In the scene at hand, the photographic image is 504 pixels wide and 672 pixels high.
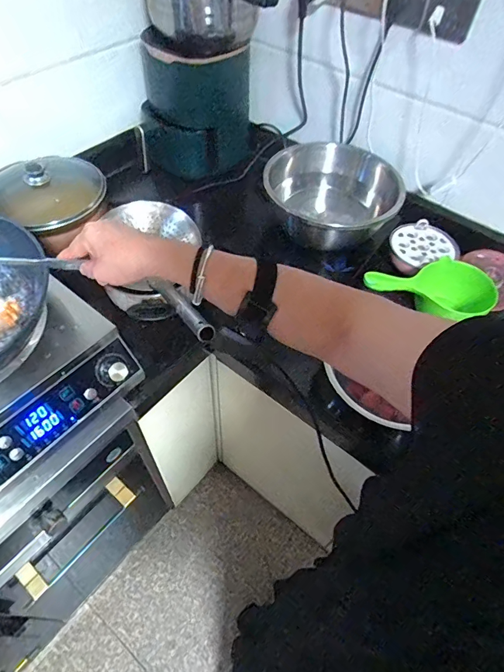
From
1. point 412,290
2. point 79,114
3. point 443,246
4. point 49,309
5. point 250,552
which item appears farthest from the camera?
point 250,552

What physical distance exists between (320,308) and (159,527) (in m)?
1.147

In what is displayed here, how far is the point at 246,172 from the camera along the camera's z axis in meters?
1.166

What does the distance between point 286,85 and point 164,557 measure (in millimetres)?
1384

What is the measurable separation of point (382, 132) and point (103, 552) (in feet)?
4.628

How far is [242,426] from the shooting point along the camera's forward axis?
1.099 m

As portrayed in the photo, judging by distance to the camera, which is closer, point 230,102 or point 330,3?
point 330,3

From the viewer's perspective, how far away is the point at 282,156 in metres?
0.844

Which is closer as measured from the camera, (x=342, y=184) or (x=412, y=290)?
(x=412, y=290)

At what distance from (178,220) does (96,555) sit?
1067 millimetres

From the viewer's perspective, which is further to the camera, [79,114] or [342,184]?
[79,114]

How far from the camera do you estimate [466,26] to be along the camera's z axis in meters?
0.798

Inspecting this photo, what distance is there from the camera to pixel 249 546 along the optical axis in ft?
4.231

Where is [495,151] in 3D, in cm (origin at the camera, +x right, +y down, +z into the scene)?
(50.2, -38.0, 84.6)

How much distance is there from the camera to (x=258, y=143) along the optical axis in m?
1.148

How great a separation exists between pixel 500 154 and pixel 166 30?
0.752 meters

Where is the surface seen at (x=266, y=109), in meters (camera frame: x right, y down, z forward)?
(0.038, -0.604, 1.095)

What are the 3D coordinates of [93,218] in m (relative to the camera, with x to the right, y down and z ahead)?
(-0.323, -0.240, 0.835)

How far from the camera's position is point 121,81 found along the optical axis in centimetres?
107.7

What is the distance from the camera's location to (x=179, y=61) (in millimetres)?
918

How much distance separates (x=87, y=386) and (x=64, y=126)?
919mm

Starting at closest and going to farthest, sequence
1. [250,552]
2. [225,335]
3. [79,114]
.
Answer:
[225,335]
[79,114]
[250,552]

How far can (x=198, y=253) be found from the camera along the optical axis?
42.7 centimetres
